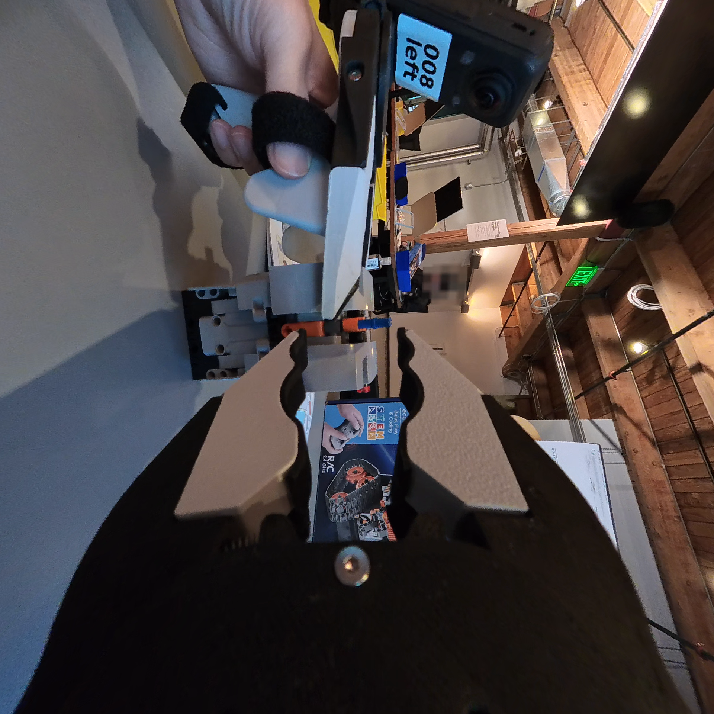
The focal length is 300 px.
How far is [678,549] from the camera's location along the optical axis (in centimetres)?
301.1

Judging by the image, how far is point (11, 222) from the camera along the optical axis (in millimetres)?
109

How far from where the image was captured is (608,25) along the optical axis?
367.6cm

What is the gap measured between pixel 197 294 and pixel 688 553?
190.14 inches

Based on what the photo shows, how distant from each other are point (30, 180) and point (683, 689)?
18.516 ft

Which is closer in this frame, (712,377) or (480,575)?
(480,575)

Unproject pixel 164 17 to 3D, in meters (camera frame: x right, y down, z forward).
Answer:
(-0.118, -0.209, 0.184)

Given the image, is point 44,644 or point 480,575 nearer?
point 480,575

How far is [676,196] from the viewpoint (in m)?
2.852

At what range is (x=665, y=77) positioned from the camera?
6.887 ft

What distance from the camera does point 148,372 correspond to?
0.161 metres

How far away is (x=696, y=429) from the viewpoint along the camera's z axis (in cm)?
288.9

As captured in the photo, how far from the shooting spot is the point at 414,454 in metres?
0.074

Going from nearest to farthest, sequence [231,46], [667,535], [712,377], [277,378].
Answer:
[277,378], [231,46], [712,377], [667,535]

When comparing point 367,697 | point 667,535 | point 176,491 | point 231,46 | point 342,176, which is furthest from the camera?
point 667,535

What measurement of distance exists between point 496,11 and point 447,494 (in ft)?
0.724

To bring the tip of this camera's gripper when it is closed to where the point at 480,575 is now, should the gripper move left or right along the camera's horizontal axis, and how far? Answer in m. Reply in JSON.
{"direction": "right", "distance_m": 0.022}

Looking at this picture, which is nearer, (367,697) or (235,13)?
(367,697)

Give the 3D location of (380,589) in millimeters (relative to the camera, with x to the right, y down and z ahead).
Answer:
(4, 37, 47)

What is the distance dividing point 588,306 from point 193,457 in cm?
535.2

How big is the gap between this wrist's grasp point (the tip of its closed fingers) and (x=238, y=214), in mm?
174

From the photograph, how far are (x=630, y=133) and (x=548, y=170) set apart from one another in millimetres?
1727

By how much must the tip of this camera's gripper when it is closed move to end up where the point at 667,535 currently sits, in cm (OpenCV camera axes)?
(319.0, 184.7, 292.1)

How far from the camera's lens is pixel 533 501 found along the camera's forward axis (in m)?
0.064

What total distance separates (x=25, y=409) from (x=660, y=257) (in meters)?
4.347

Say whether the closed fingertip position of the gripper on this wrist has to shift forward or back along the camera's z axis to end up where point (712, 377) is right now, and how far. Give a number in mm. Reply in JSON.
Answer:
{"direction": "forward", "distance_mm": 2306}

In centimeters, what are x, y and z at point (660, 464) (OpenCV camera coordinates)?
(334.9, 118.9, 330.8)
